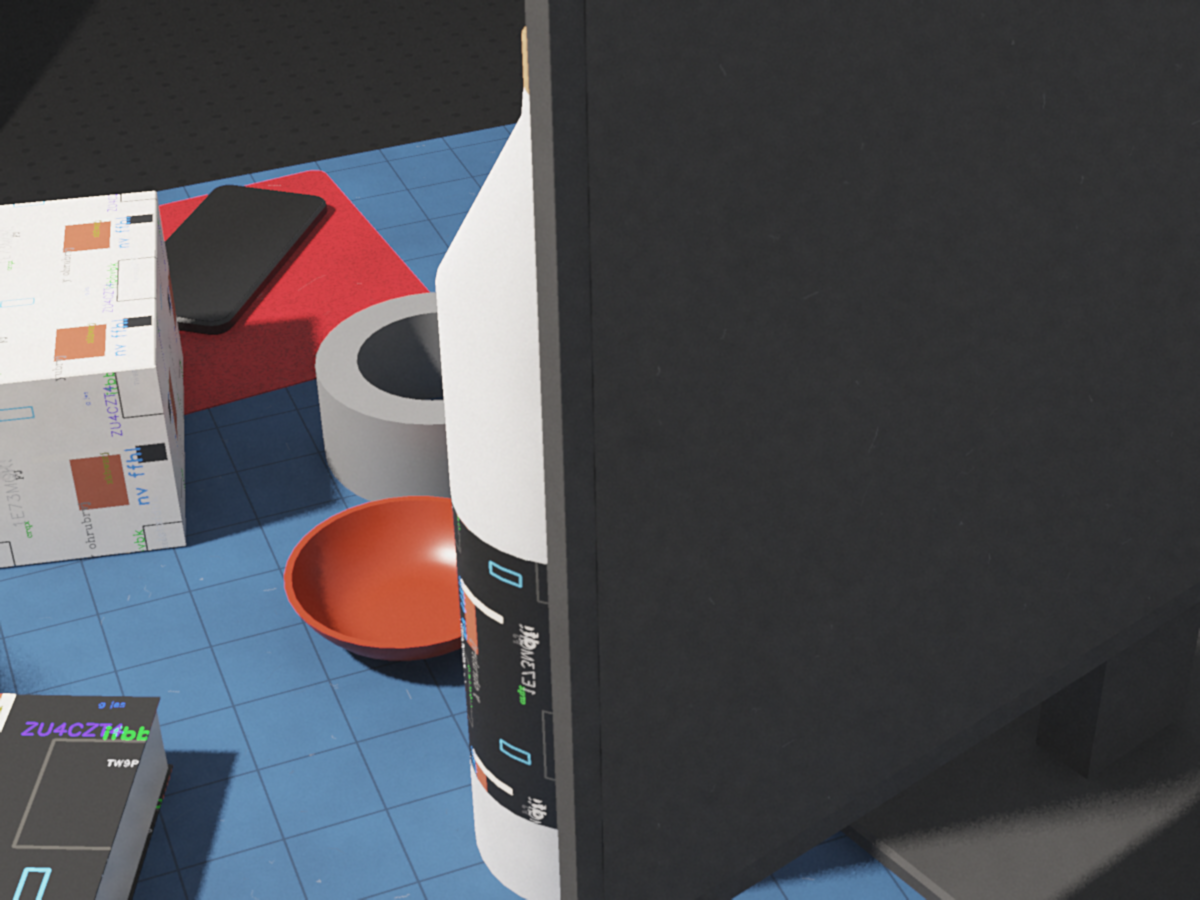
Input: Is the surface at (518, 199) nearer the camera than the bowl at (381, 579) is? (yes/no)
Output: yes
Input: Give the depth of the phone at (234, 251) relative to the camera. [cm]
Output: 108.5 cm
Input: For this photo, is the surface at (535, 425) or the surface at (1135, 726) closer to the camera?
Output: the surface at (535, 425)
